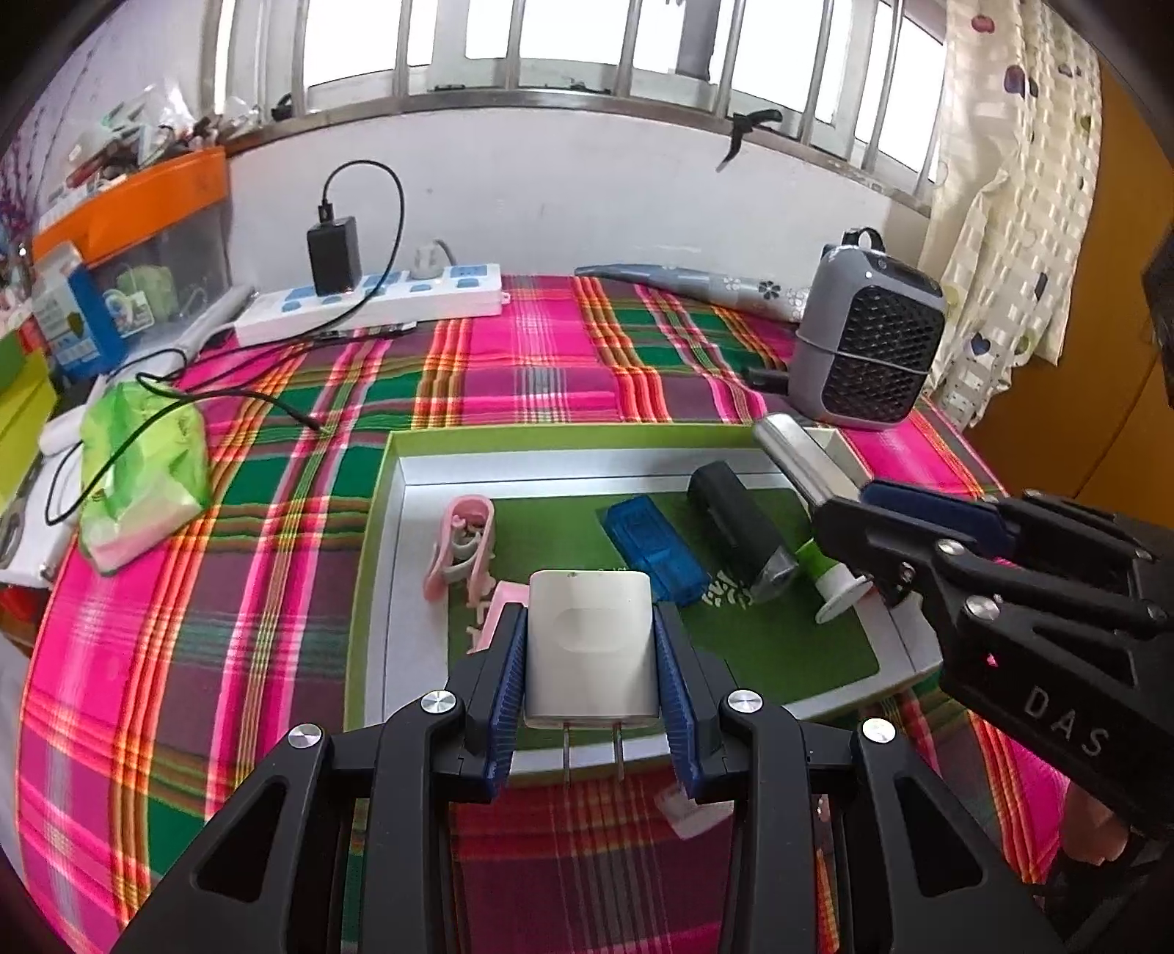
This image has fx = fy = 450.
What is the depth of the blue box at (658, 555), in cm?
19.5
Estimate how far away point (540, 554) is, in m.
0.194
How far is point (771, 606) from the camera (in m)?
0.187
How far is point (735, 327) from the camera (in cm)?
39.9
